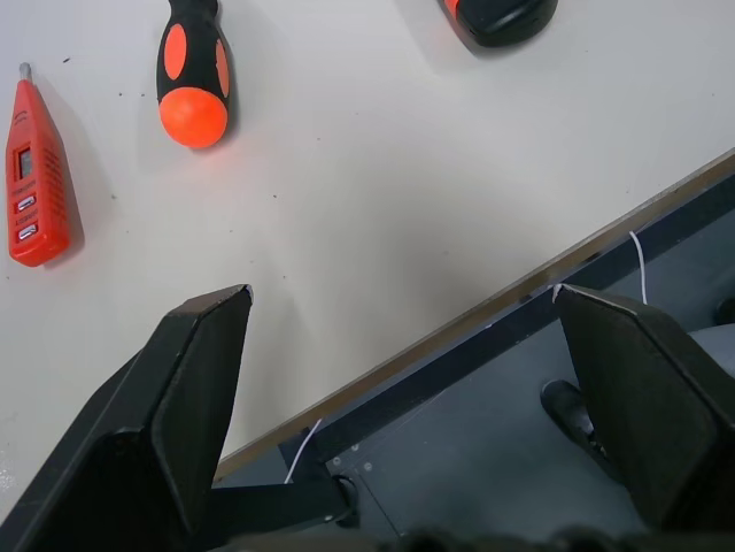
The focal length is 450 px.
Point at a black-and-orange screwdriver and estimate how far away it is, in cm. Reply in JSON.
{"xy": [192, 77], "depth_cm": 15.1}
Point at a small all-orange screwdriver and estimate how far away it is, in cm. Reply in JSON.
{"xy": [35, 160], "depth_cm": 16.1}
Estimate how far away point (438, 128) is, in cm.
14.7
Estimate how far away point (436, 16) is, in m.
0.163
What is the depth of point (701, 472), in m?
0.060
